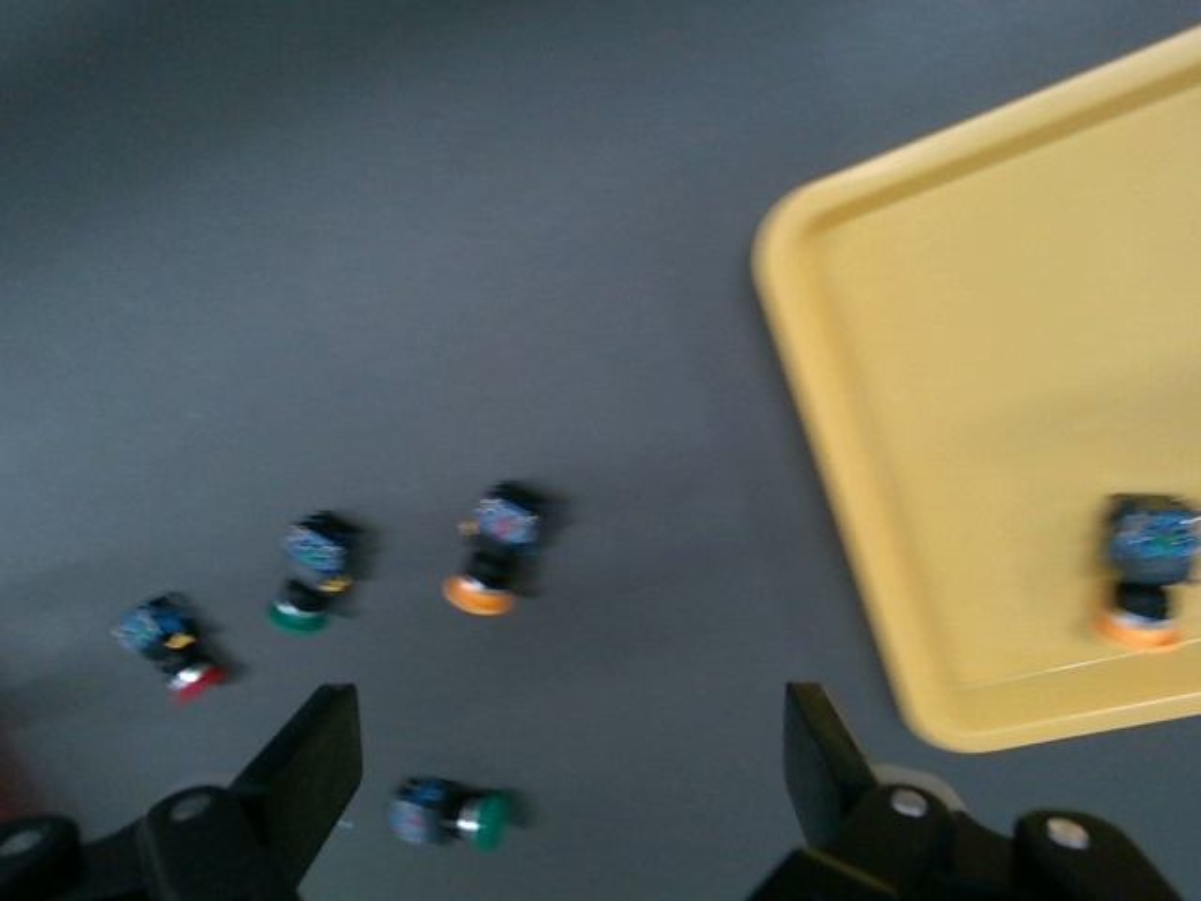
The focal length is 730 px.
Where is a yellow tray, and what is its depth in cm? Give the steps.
Pixel: (982, 291)
Edge pixels: (977, 119), (977, 749)
Size in pixels = 749 − 119 = 630 px
Physical size ≈ 33.7 cm
Distance from the camera = focal length × physical size ÷ size in pixels = 730 × 33.7 ÷ 630 = 39.0 cm
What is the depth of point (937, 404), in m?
0.390
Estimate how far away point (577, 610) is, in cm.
47.4
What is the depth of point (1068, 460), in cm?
38.6
